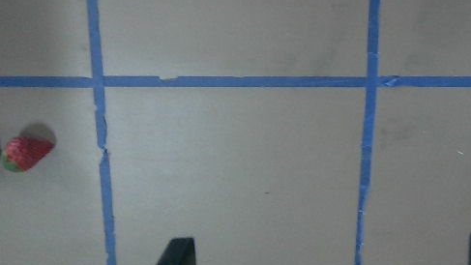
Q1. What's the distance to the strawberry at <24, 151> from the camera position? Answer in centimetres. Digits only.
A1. 38.4

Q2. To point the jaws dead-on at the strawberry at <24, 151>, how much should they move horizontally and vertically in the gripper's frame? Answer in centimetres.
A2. left by 24.7 / down by 2.3

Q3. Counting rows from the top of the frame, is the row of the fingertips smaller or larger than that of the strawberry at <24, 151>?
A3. larger

